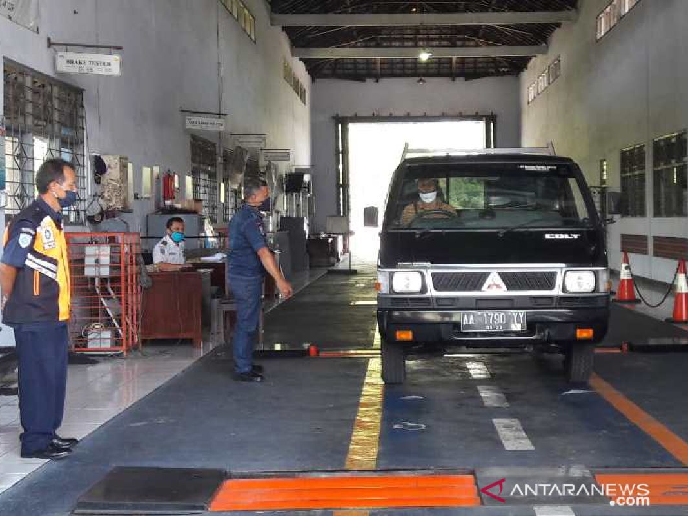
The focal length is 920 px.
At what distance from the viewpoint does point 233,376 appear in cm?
876

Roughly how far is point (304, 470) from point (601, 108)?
2135 centimetres

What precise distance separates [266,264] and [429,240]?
153 cm

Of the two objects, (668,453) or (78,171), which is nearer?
(668,453)

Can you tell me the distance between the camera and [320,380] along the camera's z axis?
8.54m

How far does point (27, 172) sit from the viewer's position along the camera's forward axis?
10503mm

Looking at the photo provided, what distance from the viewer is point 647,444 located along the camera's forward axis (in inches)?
231

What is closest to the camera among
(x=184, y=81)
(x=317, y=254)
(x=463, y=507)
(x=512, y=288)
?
(x=463, y=507)

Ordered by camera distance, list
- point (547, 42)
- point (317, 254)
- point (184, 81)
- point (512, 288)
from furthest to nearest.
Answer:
point (547, 42), point (317, 254), point (184, 81), point (512, 288)

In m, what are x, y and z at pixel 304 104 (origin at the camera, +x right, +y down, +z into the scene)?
(-1.73, -6.73, 40.65)

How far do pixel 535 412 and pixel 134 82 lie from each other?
31.4 feet

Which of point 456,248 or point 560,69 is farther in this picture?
point 560,69

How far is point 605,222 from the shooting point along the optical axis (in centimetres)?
839

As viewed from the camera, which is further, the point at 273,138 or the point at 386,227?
the point at 273,138

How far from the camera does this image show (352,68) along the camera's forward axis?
42749 mm

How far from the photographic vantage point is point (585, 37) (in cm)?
2728

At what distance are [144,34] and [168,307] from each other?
599 centimetres

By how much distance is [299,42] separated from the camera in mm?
38028

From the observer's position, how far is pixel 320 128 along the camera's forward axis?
43488 millimetres

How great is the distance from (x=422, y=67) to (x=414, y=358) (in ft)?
112

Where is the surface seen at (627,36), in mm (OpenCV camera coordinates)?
(6567, -5127, 21319)

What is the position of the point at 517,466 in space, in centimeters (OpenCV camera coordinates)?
(101, 122, 540)

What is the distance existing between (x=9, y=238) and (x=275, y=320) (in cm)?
815
